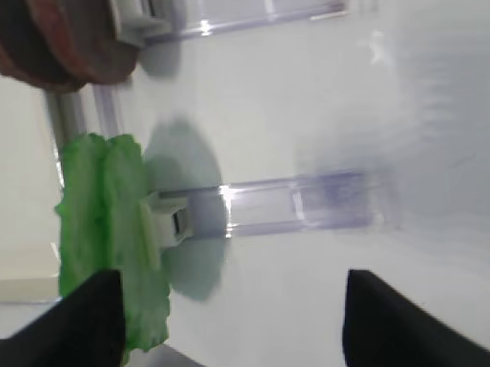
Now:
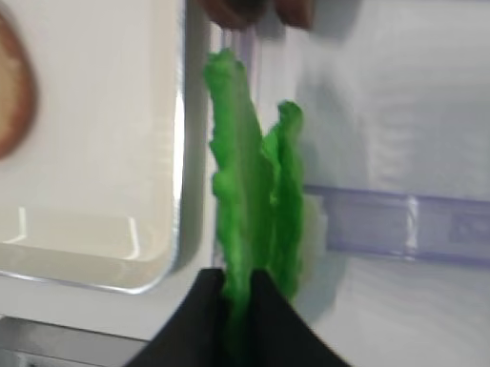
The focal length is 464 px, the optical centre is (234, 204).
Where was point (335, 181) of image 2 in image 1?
[197, 185]
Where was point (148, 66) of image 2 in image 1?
[36, 123]
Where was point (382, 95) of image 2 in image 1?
[214, 111]
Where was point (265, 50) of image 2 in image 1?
[120, 94]
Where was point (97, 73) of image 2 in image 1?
[1, 136]
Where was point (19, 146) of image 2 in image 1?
out of view
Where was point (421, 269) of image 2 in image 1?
[279, 241]
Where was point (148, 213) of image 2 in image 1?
hidden
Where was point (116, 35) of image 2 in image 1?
[8, 104]
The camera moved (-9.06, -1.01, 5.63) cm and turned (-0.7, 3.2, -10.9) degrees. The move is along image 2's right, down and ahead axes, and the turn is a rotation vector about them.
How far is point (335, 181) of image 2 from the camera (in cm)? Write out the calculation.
Match in image 1: (197, 185)
Lens distortion: small
With the camera's turn undone = (197, 185) rotated by (0.7, -3.2, 10.9) degrees = (176, 170)
Disparity in x = 176 - 335 = -159 px
Pixels from centre = 176 - 234 = -58 px
Depth = (focal length * move right - pixels from centre * move ahead) / disparity = (464 * (-9.06) - (-58) * 5.63) / (-159) = (-4203.84 - (-326.54)) / (-159) = -3877.3 / (-159) = 24.4 cm
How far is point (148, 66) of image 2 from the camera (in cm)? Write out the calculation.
Match in image 1: (36, 123)
Lens distortion: small
With the camera's turn undone = (36, 123) rotated by (0.7, -3.2, 10.9) degrees = (24, 76)
Disparity in x = 24 - 148 = -124 px
Pixels from centre = 24 - 234 = -210 px
Depth = (focal length * move right - pixels from centre * move ahead) / disparity = (464 * (-9.06) - (-210) * 5.63) / (-124) = (-4203.84 - (-1182.3)) / (-124) = -3021.54 / (-124) = 24.4 cm
